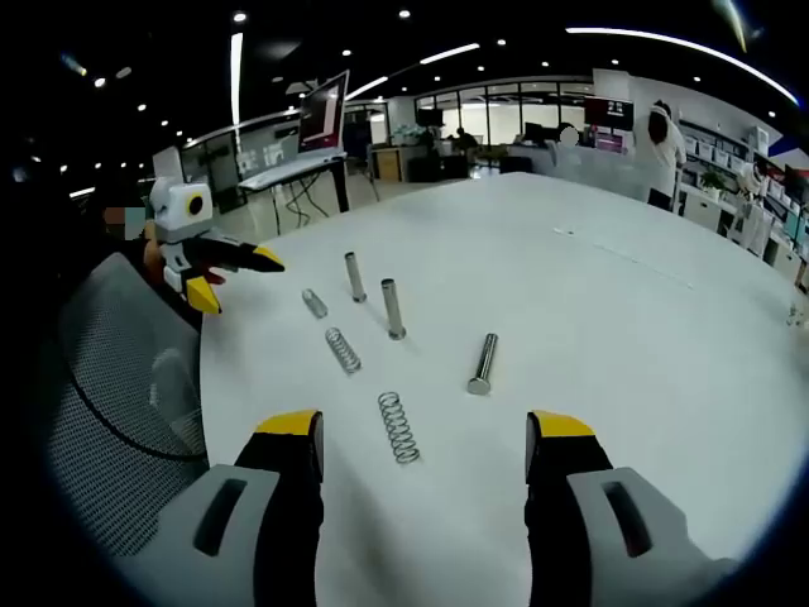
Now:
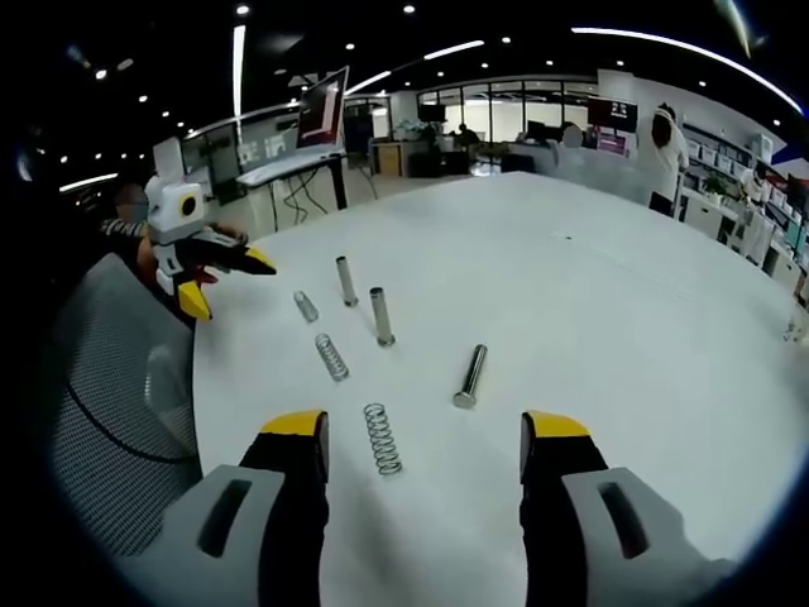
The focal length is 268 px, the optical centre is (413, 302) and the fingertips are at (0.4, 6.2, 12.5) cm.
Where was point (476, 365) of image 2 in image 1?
[488, 353]
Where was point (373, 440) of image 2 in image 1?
[389, 429]
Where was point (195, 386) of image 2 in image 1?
[202, 382]
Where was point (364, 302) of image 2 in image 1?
[374, 297]
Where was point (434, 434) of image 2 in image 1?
[449, 421]
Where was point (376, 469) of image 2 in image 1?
[392, 458]
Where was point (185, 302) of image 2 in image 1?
[193, 297]
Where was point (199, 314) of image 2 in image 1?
[208, 308]
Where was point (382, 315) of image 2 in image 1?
[393, 307]
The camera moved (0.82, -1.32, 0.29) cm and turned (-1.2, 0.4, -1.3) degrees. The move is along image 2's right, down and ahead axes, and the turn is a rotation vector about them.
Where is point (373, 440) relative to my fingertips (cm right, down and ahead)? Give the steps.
In image 1: (389, 429)
Lens distortion: too large to triangulate
Depth by eye ~ 17.5 cm
Right of the camera ~ -2.9 cm
Down from the camera ~ 10.1 cm
From the fingertips = (right, down, depth) - fingertips = (-2.9, 10.1, 17.5) - (0.4, 6.2, 12.5) = (-3.3, 3.9, 5.0) cm
Between the fingers? no
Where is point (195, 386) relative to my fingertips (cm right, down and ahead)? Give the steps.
In image 1: (202, 382)
Lens distortion: too large to triangulate
Depth by eye ~ 21.7 cm
Right of the camera ~ -24.7 cm
Down from the camera ~ 9.5 cm
From the fingertips = (right, down, depth) - fingertips = (-24.7, 9.5, 21.7) - (0.4, 6.2, 12.5) = (-25.1, 3.3, 9.2) cm
Between the fingers? no
